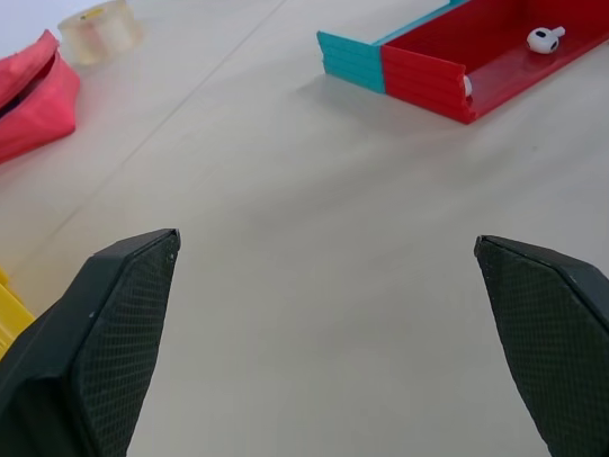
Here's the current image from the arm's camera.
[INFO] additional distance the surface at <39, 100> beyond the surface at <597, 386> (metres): 0.353
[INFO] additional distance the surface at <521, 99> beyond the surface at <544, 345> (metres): 0.201
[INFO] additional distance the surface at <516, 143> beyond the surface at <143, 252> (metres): 0.169
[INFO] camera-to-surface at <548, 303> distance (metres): 0.076
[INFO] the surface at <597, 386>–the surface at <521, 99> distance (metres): 0.255
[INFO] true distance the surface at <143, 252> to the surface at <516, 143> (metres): 0.231
